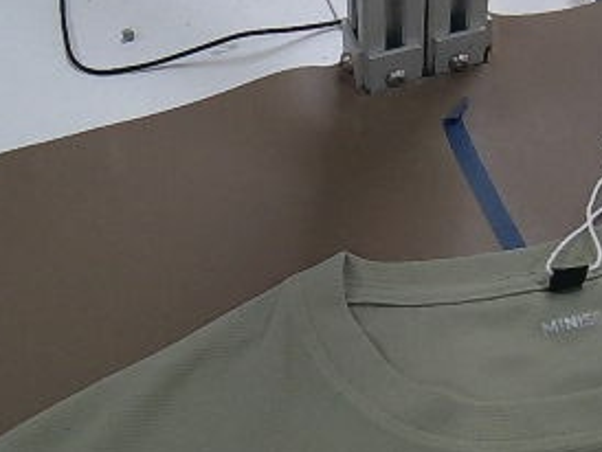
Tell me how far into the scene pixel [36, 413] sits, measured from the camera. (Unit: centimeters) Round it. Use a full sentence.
Pixel [36, 413] sits 40 cm from the camera.

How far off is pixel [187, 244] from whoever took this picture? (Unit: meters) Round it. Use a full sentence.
Measured from the camera, pixel [187, 244] is 0.46 m away.

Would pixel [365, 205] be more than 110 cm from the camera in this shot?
No

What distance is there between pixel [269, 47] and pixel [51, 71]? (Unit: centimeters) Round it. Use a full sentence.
The distance of pixel [269, 47] from pixel [51, 71] is about 15 cm.

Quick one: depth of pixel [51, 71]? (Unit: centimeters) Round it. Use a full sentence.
Pixel [51, 71] sits 71 cm from the camera.

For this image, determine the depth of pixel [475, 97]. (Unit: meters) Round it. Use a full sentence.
Pixel [475, 97] is at a depth of 0.50 m.

